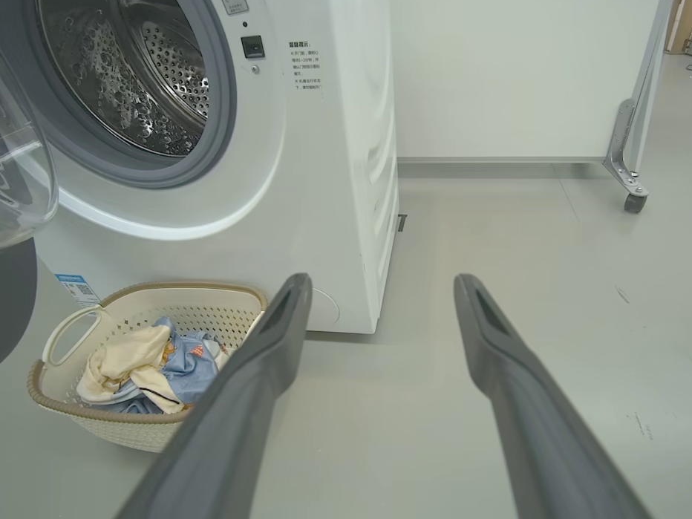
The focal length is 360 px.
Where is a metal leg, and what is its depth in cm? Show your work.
Position in the image: (614, 161)
Endpoints: (616, 117), (630, 212)
Apparent size = sqrt((630 - 616)^2 + (212 - 117)^2) = 96 px
True size ≈ 24.8 cm
Distance = focal length * true size / apparent size = 360 * 24.8 / 96 = 93.0 cm
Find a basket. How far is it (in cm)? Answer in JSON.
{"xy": [221, 309], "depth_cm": 58.5}
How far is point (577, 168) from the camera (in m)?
1.09
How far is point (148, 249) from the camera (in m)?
0.55
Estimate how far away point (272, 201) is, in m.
0.47
